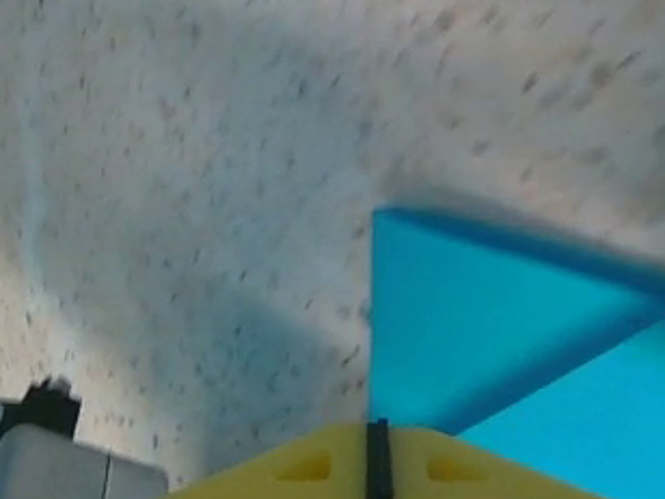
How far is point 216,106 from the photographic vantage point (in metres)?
0.18

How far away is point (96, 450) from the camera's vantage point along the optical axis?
0.12 metres

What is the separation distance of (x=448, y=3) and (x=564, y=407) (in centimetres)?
6.6

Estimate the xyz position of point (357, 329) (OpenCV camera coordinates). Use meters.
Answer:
(0.005, 0.015, 0.166)

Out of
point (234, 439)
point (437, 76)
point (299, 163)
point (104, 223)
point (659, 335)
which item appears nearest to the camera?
point (659, 335)

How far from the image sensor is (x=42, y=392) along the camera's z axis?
13.1cm

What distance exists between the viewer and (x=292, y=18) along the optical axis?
0.524ft

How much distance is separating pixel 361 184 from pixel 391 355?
0.03 meters

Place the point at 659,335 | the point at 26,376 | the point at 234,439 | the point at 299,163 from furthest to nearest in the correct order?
1. the point at 26,376
2. the point at 234,439
3. the point at 299,163
4. the point at 659,335

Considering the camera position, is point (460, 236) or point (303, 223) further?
point (303, 223)

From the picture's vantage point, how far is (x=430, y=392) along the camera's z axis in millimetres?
153

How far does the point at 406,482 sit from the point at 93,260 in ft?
0.58

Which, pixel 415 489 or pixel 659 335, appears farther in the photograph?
pixel 659 335

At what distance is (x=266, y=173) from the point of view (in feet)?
0.58

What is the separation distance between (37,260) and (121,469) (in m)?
0.16

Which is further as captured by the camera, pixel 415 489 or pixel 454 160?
pixel 454 160

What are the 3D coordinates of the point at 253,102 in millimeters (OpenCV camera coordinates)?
(-16, -30, 173)

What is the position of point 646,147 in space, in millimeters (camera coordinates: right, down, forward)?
(43, -14, 114)

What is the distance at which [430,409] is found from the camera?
0.15 meters

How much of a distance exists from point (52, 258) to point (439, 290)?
0.493 feet

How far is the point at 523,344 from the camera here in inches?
5.35

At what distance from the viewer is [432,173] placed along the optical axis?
14.3 cm

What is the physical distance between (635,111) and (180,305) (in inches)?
5.09
